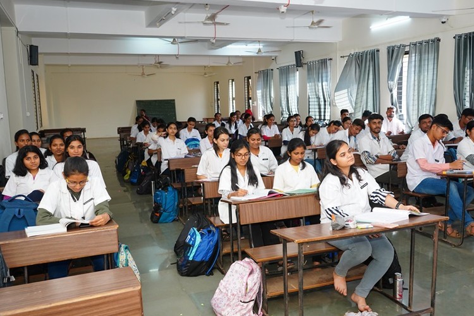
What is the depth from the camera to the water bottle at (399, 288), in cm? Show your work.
Edges: (398, 272), (397, 300)
Physical span across the view ≈ 19.2 cm
Apparent span = √((398 - 397)² + (300 - 272)²) = 28 px
Focal length ≈ 420 px
Depth = focal length · physical span / apparent span = 420 · 19.2 / 28 = 288.0 cm
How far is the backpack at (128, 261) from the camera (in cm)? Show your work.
Edges: (122, 243), (139, 281)
Physical span across the view ≈ 30.5 cm
Apparent span = √((139 - 122)² + (281 - 243)²) = 42 px
Depth = focal length · physical span / apparent span = 420 · 30.5 / 42 = 305.0 cm
